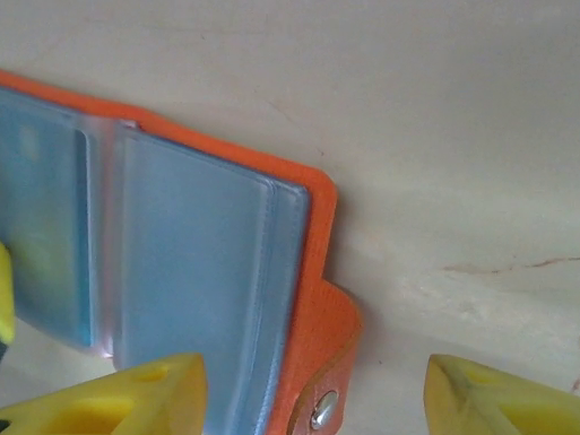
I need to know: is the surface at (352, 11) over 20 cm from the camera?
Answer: nope
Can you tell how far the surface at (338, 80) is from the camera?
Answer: 0.113 m
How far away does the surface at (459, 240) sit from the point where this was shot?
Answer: 0.112 m
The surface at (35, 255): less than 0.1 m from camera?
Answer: nope
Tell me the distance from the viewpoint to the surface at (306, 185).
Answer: 0.115 m
